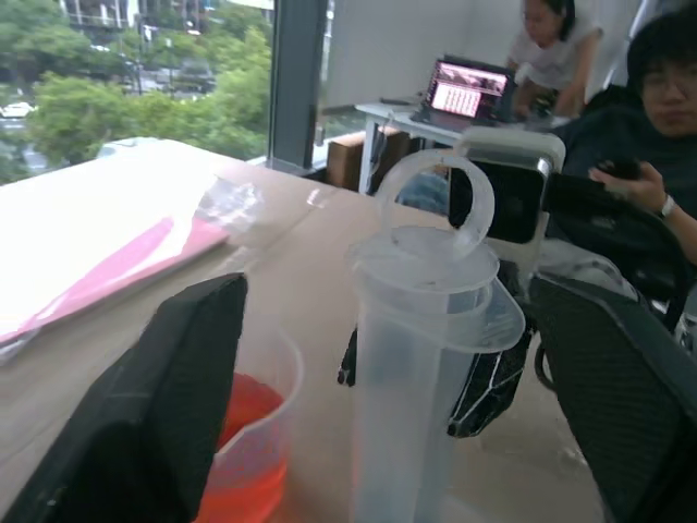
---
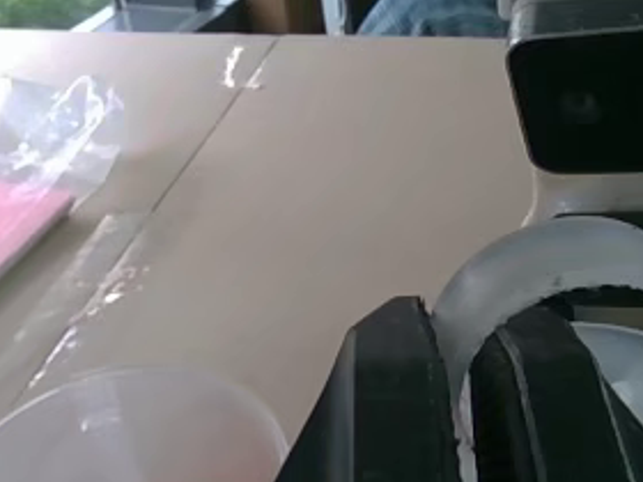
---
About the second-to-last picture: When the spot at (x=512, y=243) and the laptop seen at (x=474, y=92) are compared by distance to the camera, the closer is the spot at (x=512, y=243).
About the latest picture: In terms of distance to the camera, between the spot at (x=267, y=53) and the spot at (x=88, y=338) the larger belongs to the spot at (x=267, y=53).
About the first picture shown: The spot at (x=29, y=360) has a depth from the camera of 0.33 metres.
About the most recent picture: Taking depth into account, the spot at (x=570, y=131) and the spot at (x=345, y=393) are 0.12 metres apart.
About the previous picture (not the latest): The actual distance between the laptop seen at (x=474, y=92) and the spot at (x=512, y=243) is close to 1.29 metres.
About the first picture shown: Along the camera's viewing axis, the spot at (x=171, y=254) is 0.45 metres out.
